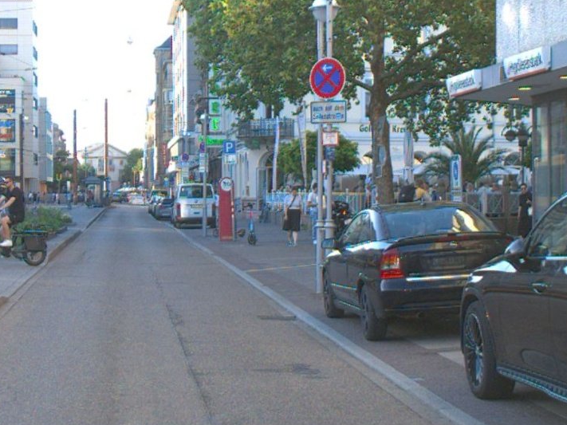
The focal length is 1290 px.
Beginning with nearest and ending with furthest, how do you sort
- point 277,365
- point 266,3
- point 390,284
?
point 277,365 < point 390,284 < point 266,3

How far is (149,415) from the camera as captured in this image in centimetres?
921

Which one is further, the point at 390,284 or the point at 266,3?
the point at 266,3

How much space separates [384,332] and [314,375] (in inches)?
105

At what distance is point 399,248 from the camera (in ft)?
44.6

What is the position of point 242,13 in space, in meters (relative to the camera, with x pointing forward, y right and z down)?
(36.75, -1.16, -5.43)

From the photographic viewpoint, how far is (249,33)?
121ft

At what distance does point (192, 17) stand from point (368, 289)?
91.9ft

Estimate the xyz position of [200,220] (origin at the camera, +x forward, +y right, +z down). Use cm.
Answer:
(5828, -376, 36)

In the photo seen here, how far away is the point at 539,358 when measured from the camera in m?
10.6

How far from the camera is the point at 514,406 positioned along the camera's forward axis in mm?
9680

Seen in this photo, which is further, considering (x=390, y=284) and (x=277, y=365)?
(x=390, y=284)

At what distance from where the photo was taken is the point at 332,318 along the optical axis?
1664cm

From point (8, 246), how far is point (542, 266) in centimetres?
1936

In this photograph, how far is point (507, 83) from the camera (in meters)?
21.0

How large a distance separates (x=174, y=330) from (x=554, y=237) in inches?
267

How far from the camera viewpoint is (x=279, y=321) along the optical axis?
53.9ft

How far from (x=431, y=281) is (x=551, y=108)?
34.4 ft

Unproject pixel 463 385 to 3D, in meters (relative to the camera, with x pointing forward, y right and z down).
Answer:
(10.83, 1.47, 1.36)

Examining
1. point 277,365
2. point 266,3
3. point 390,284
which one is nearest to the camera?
point 277,365

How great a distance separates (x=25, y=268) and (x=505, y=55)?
10.5 m

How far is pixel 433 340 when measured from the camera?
45.6 ft
